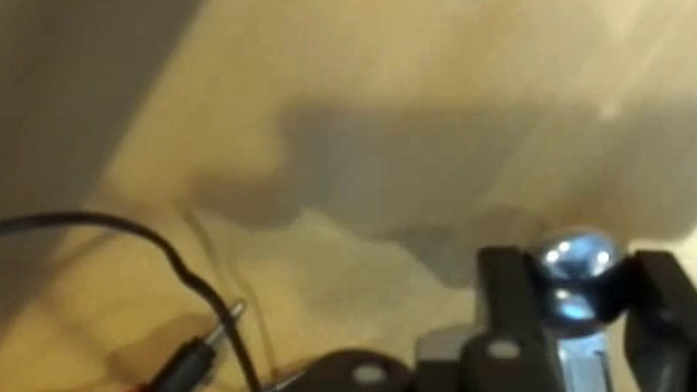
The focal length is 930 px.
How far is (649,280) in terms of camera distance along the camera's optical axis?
0.152 meters

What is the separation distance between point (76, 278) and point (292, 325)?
0.048m

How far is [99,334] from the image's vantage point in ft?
0.679

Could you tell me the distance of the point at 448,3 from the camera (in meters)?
0.177

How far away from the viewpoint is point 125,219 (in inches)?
7.80

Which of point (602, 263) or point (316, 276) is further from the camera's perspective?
point (316, 276)

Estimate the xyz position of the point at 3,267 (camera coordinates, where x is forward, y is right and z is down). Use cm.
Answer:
(20.3, -7.4, 1.5)

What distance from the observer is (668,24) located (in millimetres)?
173

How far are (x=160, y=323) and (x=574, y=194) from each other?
0.306 feet

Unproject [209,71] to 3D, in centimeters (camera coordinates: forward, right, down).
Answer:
(18.7, -2.7, -2.5)

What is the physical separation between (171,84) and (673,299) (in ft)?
0.344

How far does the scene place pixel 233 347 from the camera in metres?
0.199

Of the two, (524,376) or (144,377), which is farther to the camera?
(144,377)

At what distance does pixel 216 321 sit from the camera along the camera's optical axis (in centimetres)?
20.3

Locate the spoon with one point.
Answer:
[587,372]

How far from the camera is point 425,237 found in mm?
193

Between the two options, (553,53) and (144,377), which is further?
(144,377)

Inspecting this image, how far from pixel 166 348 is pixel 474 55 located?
93mm
